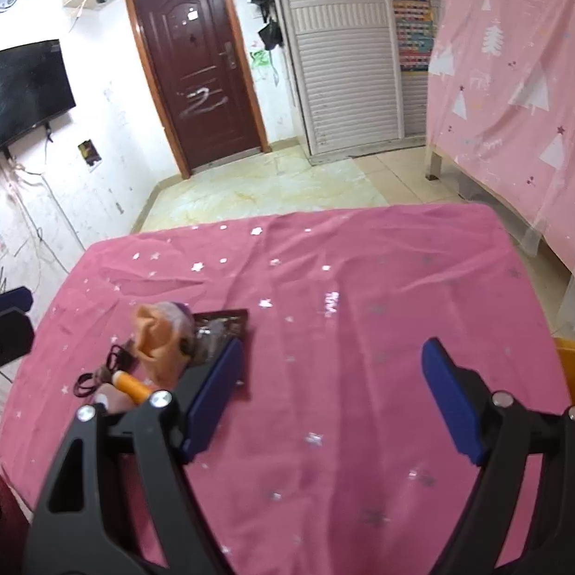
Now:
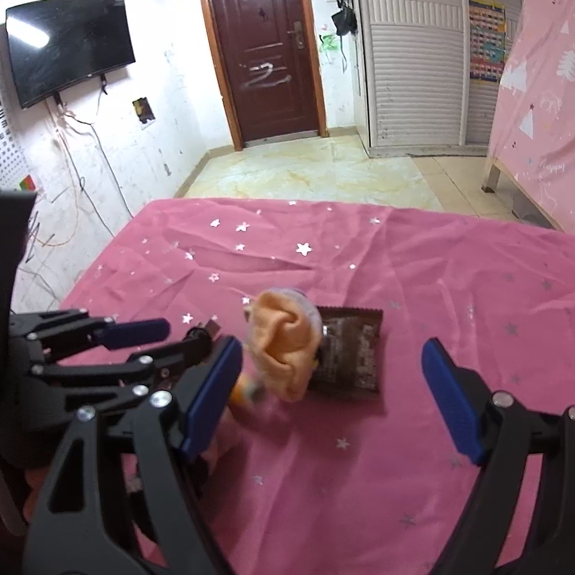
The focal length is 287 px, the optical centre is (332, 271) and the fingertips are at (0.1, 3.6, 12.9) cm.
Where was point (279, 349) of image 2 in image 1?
[150, 347]
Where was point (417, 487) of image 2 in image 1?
[280, 463]
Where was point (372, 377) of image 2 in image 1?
[239, 367]
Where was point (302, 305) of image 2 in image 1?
[170, 312]
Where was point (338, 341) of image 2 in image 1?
[207, 339]
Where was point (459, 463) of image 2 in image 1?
[315, 442]
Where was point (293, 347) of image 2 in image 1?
[158, 344]
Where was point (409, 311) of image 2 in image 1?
[276, 307]
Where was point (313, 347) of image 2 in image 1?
[173, 343]
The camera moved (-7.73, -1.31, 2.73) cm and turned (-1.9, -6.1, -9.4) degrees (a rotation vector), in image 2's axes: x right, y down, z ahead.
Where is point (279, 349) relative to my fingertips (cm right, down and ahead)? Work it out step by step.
Same point in image 1: (150, 347)
Lens distortion: too large to triangulate
Estimated depth ≈ 13.3 cm
Right of the camera ≈ -2.5 cm
Down from the camera ≈ 3.8 cm
Offset = (right, down, depth) − fingertips = (-2.5, 3.8, 13.3) − (0.1, 3.6, 12.9) = (-2.6, 0.2, 0.4) cm
Would closing now pinch that exact spot? maybe
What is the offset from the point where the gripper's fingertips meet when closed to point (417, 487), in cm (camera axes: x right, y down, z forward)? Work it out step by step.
Same point in image 1: (280, 463)
Lens distortion: too large to triangulate
Estimated depth ≈ 11.4 cm
Right of the camera ≈ 4.5 cm
Down from the camera ≈ 11.4 cm
Offset = (right, down, depth) − fingertips = (4.5, 11.4, 11.4) − (0.1, 3.6, 12.9) = (4.4, 7.8, -1.5) cm
Would closing now pinch that exact spot? no
